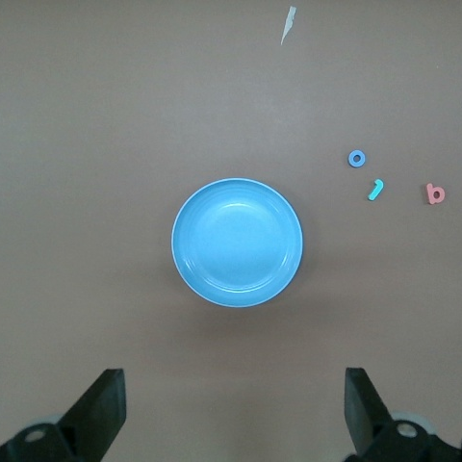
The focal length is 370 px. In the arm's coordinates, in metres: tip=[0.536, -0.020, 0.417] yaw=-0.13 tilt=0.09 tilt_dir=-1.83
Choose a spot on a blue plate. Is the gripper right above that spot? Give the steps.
Blue plate: at (236, 235)
Going straight down, the gripper lands at: (256, 226)
Offset right in the image ≈ -0.033 m
Offset up in the image ≈ -0.013 m
Image right, in the arm's axes = (cos(yaw), sin(yaw)) = (cos(-0.13), sin(-0.13)) = (0.992, -0.130)
Image up, in the arm's axes = (-sin(yaw), cos(yaw)) = (0.130, 0.992)
Move = offset right × image right + offset up × image up = -0.033 × (0.992, -0.130) + (-0.013) × (0.130, 0.992) = (-0.034, -0.009) m
Goal = tip + move = (0.536, -0.020) + (-0.034, -0.009) = (0.502, -0.029) m
Length of the move = √((-0.034)² + (-0.009)²) = 0.035 m
Lined up (within 0.02 m)? 0.035 ≥ 0.02, so no
